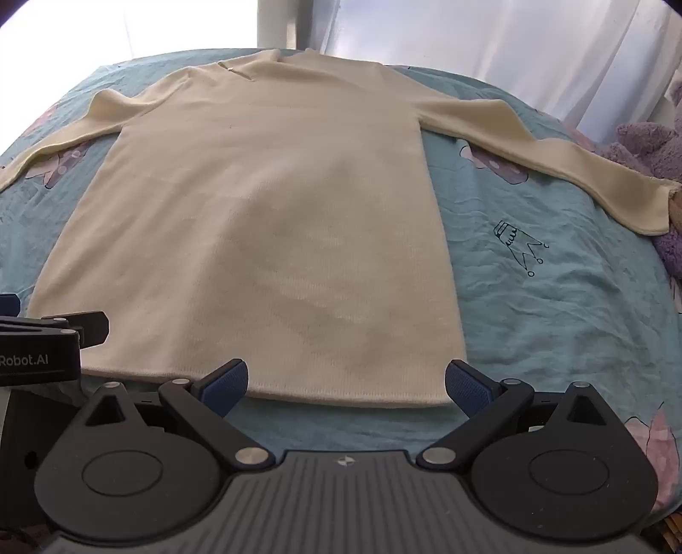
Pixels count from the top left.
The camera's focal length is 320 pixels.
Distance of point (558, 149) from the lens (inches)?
13.8 in from the camera.
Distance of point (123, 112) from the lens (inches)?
12.9 in from the camera.
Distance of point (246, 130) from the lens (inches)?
12.4 in from the camera.
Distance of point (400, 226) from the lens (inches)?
10.1 in from the camera.
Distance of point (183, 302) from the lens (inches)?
7.4 in from the camera.
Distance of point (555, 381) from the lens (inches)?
7.8 in from the camera.
